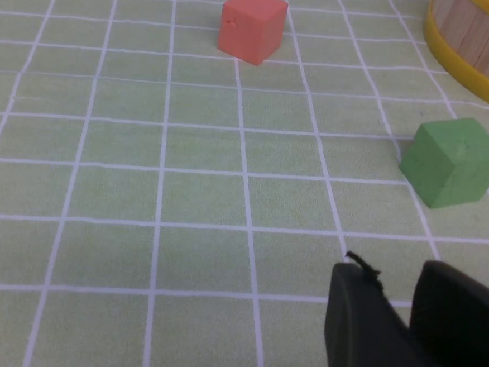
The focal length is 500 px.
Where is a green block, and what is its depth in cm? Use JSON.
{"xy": [454, 161], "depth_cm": 26.1}
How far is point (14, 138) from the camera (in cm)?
29.3
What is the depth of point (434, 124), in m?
0.280
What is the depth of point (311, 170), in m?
0.295
